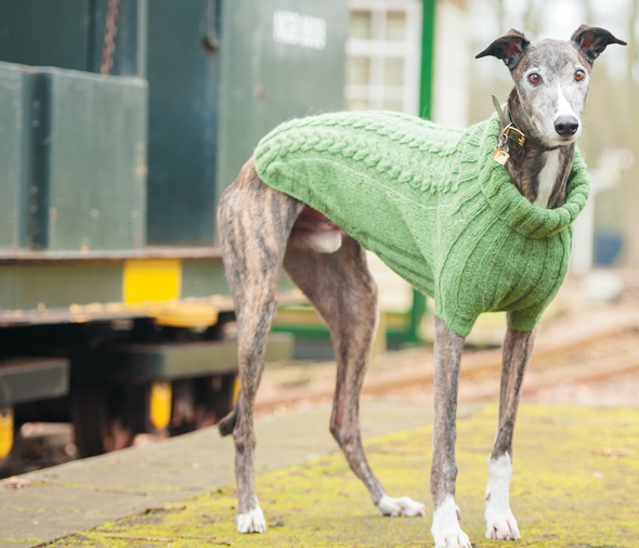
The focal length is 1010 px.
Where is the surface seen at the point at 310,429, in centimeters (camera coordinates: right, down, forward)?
(-5, 90, 583)

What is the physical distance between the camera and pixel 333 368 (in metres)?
9.74

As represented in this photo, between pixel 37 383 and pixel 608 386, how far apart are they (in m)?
6.38

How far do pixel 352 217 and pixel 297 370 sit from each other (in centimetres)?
561

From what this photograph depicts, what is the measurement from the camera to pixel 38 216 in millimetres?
4733

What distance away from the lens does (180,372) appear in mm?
5773

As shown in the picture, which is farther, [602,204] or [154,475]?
[602,204]

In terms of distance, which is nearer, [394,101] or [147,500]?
[147,500]

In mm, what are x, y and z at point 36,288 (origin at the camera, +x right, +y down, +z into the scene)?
(-1320, 68, 4689)

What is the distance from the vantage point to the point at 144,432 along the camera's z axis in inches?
235

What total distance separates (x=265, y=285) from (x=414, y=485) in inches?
47.4

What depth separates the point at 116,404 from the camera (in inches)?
239

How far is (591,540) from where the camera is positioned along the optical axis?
3510 mm

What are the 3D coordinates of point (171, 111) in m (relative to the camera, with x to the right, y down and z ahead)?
(-0.89, -0.98, 6.07)

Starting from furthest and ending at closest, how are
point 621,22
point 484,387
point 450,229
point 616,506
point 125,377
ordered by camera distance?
point 621,22 → point 484,387 → point 125,377 → point 616,506 → point 450,229

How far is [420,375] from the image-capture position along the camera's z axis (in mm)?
9073

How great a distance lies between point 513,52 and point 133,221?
2534 mm

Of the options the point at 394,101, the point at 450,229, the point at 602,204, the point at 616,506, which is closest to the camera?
the point at 450,229

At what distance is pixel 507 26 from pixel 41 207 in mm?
22967

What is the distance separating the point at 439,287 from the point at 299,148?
0.84 metres

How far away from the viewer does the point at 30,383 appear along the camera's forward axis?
15.7 feet

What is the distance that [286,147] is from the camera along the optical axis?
3.90 m

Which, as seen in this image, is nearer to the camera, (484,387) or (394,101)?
(484,387)
